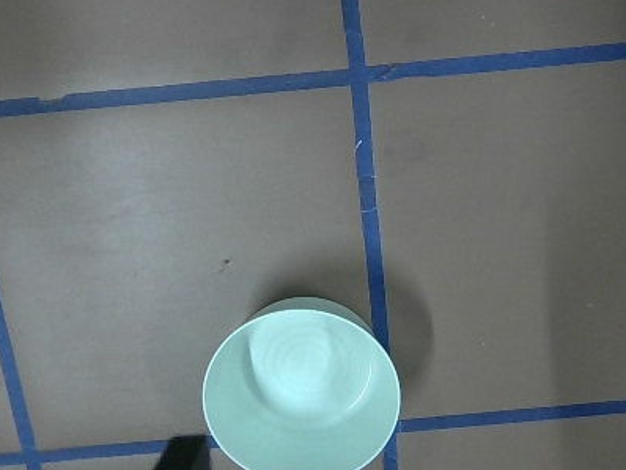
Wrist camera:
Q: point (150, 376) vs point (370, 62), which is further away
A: point (150, 376)
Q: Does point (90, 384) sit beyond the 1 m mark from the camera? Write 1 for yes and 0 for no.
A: 0
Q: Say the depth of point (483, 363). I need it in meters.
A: 0.481
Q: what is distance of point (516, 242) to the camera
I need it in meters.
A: 0.453
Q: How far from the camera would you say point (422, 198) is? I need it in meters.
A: 0.447
